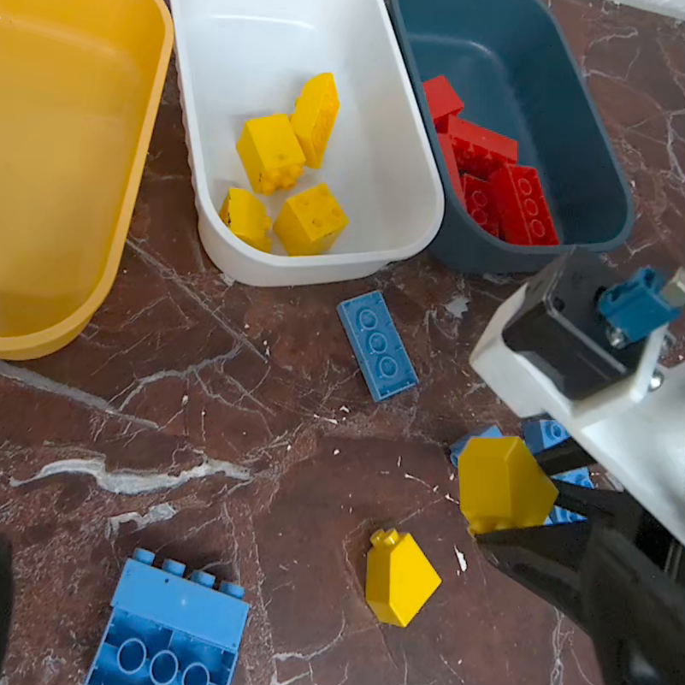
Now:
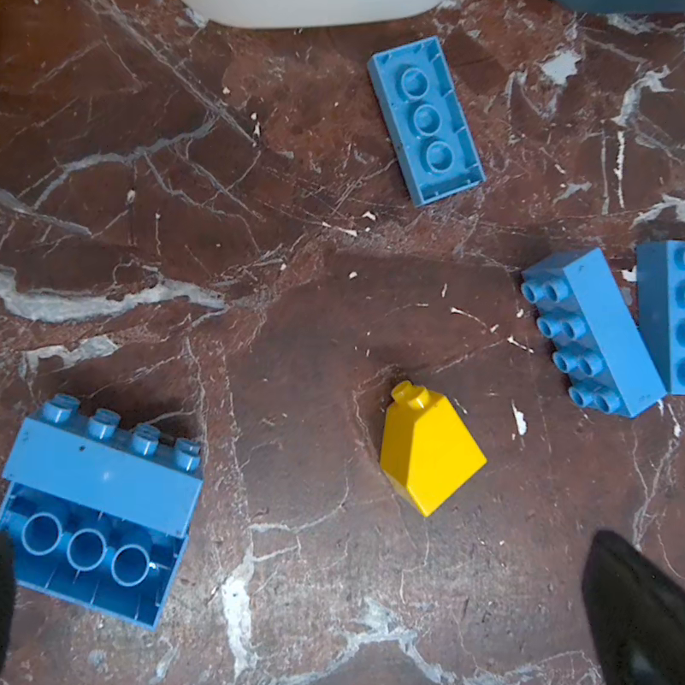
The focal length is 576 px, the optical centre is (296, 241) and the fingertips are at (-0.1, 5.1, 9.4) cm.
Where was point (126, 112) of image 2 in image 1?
[182, 342]
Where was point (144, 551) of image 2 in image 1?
[205, 668]
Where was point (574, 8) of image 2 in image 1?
[460, 270]
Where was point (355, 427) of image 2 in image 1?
[346, 569]
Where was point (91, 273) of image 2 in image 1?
[158, 456]
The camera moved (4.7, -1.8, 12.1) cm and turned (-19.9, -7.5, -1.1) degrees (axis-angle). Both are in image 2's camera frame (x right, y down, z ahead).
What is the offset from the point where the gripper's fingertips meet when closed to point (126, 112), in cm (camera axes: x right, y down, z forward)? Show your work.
Same point in image 1: (182, 342)
Lens distortion: small
Without the rotation = (182, 342) rotated by (19.9, 7.5, 1.1) degrees = (260, 138)
Shift in x = 260 - 126 = 134 px
Pixels from centre = 260 - 296 = -36 px
Depth = (focal length * move right - pixels from centre * move ahead) / shift = (576 * 4.7 - (-36) * 12.1) / 134 = (2707.2 - (-435.6)) / 134 = 3142.8 / 134 = 23.5 cm
Right of the camera: about -6.9 cm
Down from the camera: about -4.9 cm
From the fingertips = (right, down, depth) - fingertips = (-6.9, -4.9, 23.5) - (-0.1, 5.1, 9.4) = (-6.8, -10.0, 14.1) cm
Between the fingers? no
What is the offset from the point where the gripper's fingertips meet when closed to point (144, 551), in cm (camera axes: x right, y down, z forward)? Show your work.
Same point in image 1: (205, 668)
Lens distortion: small
Without the rotation = (205, 668) rotated by (19.9, 7.5, 1.1) degrees = (285, 410)
Shift in x = 285 - 144 = 141 px
Pixels from centre = 285 - 296 = -11 px
Depth = (focal length * move right - pixels from centre * move ahead) / shift = (576 * 4.7 - (-11) * 12.1) / 141 = (2707.2 - (-133.1)) / 141 = 2840.3 / 141 = 20.1 cm
Right of the camera: about -5.3 cm
Down from the camera: about 10.1 cm
From the fingertips = (right, down, depth) - fingertips = (-5.3, 10.1, 20.1) - (-0.1, 5.1, 9.4) = (-5.2, 5.0, 10.7) cm
Between the fingers? no
